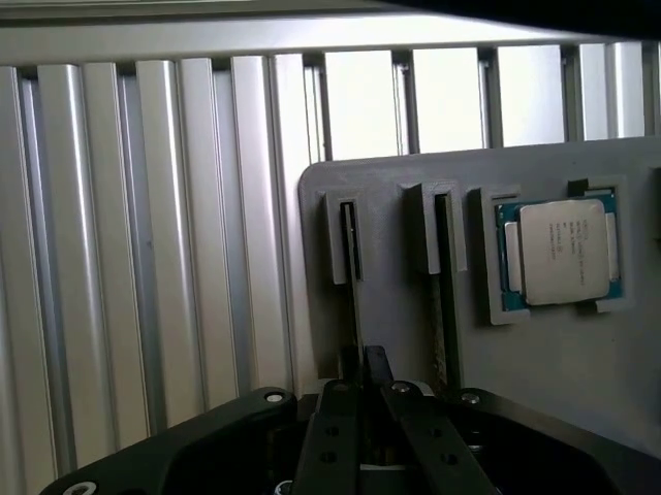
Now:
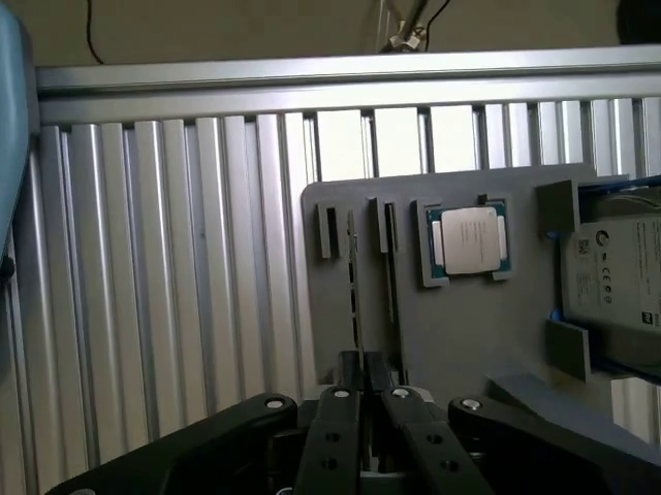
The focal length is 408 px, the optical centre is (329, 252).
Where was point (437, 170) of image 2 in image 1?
[507, 143]
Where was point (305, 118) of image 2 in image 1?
[306, 63]
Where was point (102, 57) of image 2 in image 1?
hidden
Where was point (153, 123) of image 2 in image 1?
[67, 67]
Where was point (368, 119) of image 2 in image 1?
[400, 67]
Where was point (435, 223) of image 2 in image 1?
[509, 225]
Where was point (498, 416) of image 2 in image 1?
on the gripper
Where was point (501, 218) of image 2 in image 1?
[610, 216]
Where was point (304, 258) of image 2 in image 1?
[304, 278]
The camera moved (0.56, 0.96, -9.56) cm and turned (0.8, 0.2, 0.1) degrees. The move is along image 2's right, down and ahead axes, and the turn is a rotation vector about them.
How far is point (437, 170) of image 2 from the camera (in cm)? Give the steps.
In image 1: (507, 143)
Lens distortion: small
Corrected for the turn = (507, 143) rotated by (-0.8, -0.2, -0.1) degrees = (504, 149)
Shift in x = 504 - 437 = 67 px
Pixels from centre = 504 - 329 = 175 px
Depth = (focal length × move right - pixels from centre × move ahead) / shift = (408 × 0.56 - 175 × (-9.56)) / 67 = (228.48 - (-1673)) / 67 = 1901.48 / 67 = 28.4 cm
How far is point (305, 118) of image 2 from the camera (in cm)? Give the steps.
In image 1: (306, 63)
Lens distortion: small
Corrected for the turn = (306, 63) rotated by (-0.8, -0.2, -0.1) degrees = (304, 70)
Shift in y = 70 - 118 = -48 px
Pixels from centre = 70 - 252 = -182 px
Depth = (focal length × move down - pixels from centre × move ahead) / shift = (408 × 0.96 - (-182) × (-9.56)) / (-48) = (391.68 - 1739.92) / (-48) = -1348.24 / (-48) = 28.1 cm
